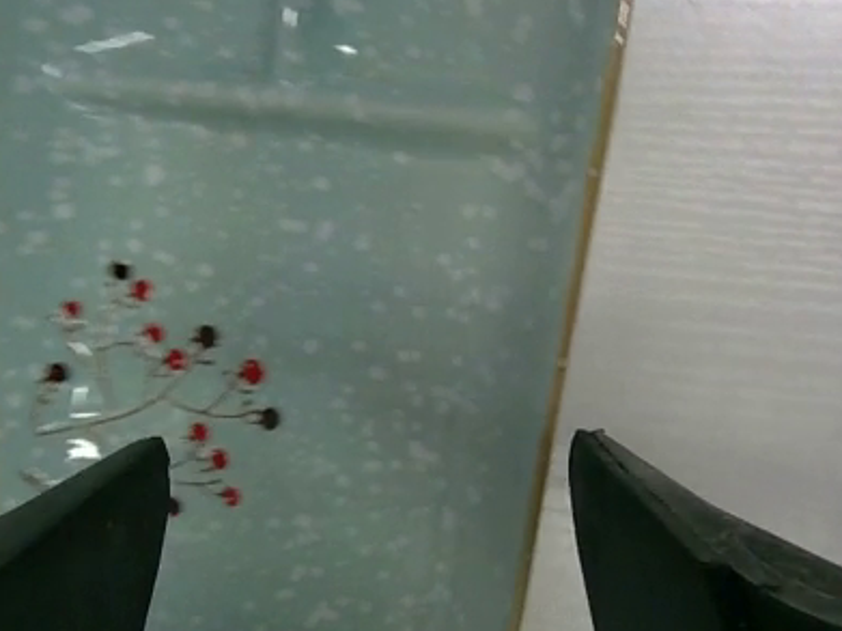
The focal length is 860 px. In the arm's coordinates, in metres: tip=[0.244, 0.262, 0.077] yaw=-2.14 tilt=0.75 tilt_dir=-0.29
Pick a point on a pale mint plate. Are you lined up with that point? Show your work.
Pale mint plate: pixel (300, 65)
Where the gripper would land if lowered vertically: (431, 393)
Offset right in the image: about -0.028 m
Offset up in the image: about 0.073 m
Image right, in the arm's axes = (cos(yaw), sin(yaw)) = (cos(-2.14), sin(-2.14)) = (-0.539, -0.842)
Image up, in the arm's axes = (-sin(yaw), cos(yaw)) = (0.842, -0.539)
Move = offset right * image right + offset up * image up = -0.028 * (-0.539, -0.842) + 0.073 * (0.842, -0.539) = (0.077, -0.016) m
New position = tip + move = (0.244, 0.262) + (0.077, -0.016) = (0.321, 0.246) m
Length of the move = sqrt(0.077^2 + (-0.016)^2) = 0.079 m
Lined up (within 0.02 m)? 0.079 >= 0.02, so no
